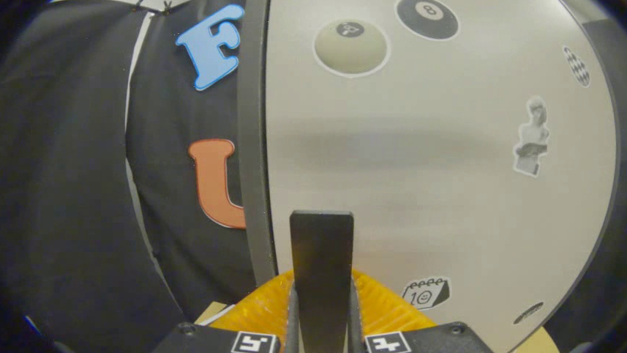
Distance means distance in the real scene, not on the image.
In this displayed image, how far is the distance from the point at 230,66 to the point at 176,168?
41.3 cm

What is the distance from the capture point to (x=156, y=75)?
0.676 meters

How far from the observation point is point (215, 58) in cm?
64.5

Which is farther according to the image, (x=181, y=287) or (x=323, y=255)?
(x=181, y=287)

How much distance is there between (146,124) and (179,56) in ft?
1.012

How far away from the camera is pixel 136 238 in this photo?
0.670m

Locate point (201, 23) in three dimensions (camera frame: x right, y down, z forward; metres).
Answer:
(-0.415, -0.650, 0.637)

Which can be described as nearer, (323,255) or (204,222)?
(323,255)

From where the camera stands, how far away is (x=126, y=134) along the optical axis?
27.19 inches

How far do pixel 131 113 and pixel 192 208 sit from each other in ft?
1.622

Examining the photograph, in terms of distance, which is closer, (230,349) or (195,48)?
(230,349)

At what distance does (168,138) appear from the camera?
27.39 inches

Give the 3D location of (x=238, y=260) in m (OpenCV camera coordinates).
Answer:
(-0.242, 0.303, 0.695)

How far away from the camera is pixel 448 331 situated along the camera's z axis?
0.057 m

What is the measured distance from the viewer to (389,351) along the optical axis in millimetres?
53

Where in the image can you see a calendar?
(426,292)

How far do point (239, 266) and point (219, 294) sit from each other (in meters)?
0.197

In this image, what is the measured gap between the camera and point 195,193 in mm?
699

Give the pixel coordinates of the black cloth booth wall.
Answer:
(62,190)
